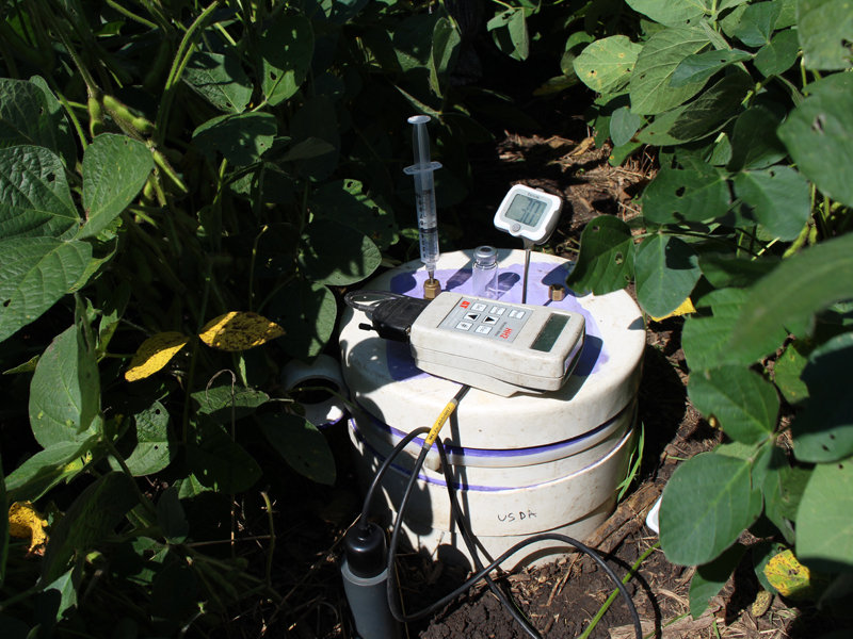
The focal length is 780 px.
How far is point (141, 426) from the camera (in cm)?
63.1
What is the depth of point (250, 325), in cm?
62.8
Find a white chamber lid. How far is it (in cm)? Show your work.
Pixel: (483, 409)
Endpoints: (344, 364), (641, 358)
Size in the image = sqrt((641 - 344)**2 + (364 - 358)**2) = 297 px
Actual size ~ 24.4 cm
Depth = focal length * actual size / size in the image = 780 * 24.4 / 297 = 64.1 cm
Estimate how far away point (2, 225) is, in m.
0.516
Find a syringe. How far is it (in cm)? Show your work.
Pixel: (424, 200)
Endpoints: (418, 115), (433, 296)
Size in the image = sqrt((433 - 418)**2 + (296 - 115)**2) = 182 px
Actual size ~ 17.6 cm
Depth = focal length * actual size / size in the image = 780 * 17.6 / 182 = 75.4 cm
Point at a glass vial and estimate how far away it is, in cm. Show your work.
Pixel: (485, 273)
Endpoints: (485, 246), (485, 296)
Size in the image = 296 - 246 = 50 px
Actual size ~ 4.6 cm
Depth = focal length * actual size / size in the image = 780 * 4.6 / 50 = 71.8 cm
